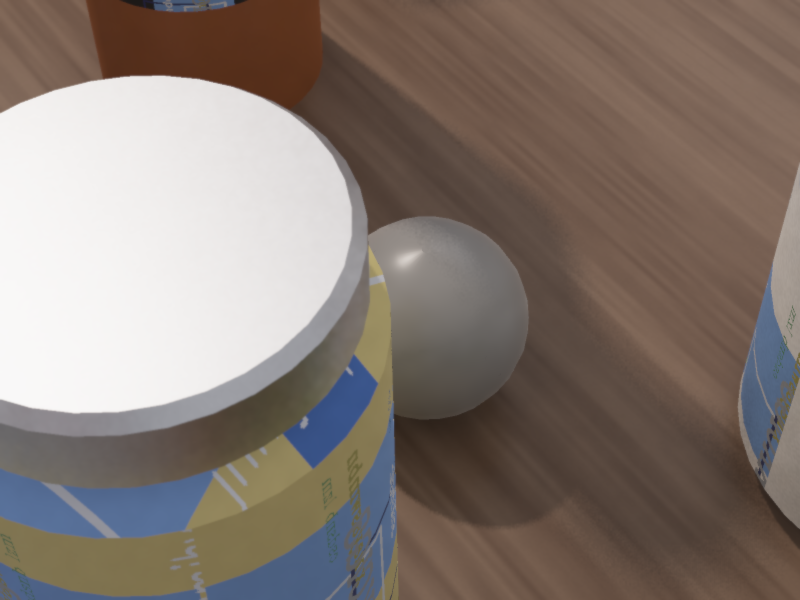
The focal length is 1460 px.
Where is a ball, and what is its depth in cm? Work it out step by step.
Pixel: (449, 315)
Edges: (439, 217), (468, 410)
Span in pixels = √((468 − 439)² + (410 − 217)²) = 195 px
Physical span ≈ 4.0 cm
Depth = focal length × physical span ÷ span in pixels = 1460 × 4.0 ÷ 195 = 29.9 cm
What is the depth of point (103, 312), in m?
0.179
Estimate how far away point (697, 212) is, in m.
0.357
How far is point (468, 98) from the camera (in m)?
0.385
